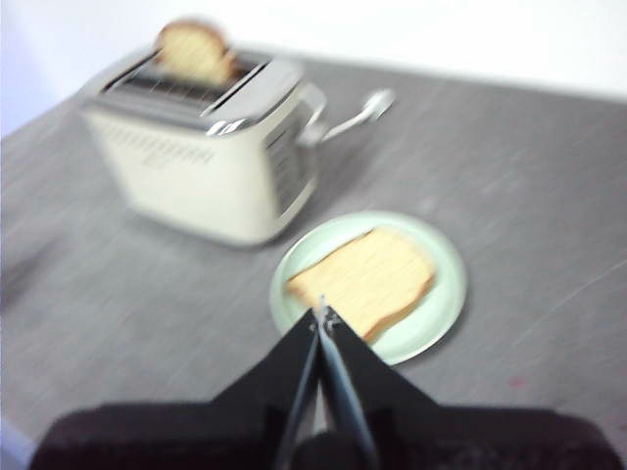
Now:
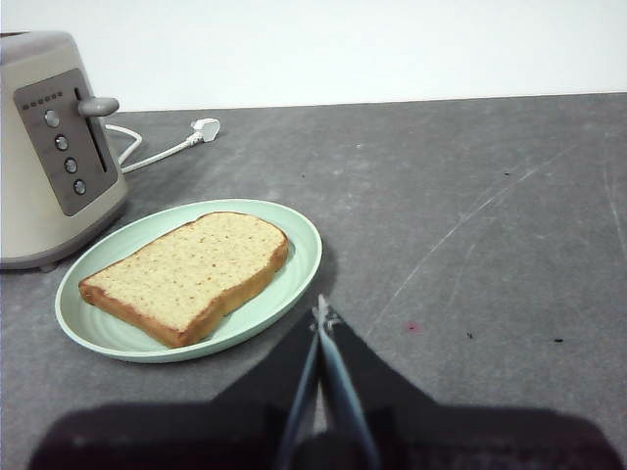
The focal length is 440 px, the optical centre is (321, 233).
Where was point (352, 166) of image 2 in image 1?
[504, 184]
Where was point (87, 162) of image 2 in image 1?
[294, 174]
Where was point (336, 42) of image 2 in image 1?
[521, 23]
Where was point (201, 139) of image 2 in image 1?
[372, 114]
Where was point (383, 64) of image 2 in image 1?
[566, 52]
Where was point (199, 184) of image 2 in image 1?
[367, 175]
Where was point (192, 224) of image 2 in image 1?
[363, 239]
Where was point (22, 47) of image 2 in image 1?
[267, 106]
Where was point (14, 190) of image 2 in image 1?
[250, 204]
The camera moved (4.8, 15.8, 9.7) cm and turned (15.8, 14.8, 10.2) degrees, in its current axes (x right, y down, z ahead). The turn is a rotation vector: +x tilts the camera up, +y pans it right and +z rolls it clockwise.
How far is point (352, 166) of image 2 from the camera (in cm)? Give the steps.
In image 1: (504, 184)
Lens distortion: small
Corrected for the turn = (504, 184) rotated by (-15.8, -14.8, -10.2) degrees = (381, 285)
Shift in y = 285 - 166 = 119 px
Pixels from centre = 285 - 233 = 52 px
Depth = (focal length × move down - pixels from centre × move ahead) / shift = (440 × 15.8 - 52 × 9.7) / 119 = (6952 - 504.4) / 119 = 6447.6 / 119 = 54.2 cm
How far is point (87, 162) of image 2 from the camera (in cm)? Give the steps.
In image 1: (294, 174)
Lens distortion: small
Corrected for the turn = (294, 174) rotated by (-15.8, -14.8, -10.2) degrees = (175, 313)
Shift in y = 313 - 162 = 151 px
Pixels from centre = 313 - 233 = 80 px
Depth = (focal length × move down - pixels from centre × move ahead) / shift = (440 × 15.8 - 80 × 9.7) / 151 = (6952 - 776) / 151 = 6176 / 151 = 40.9 cm
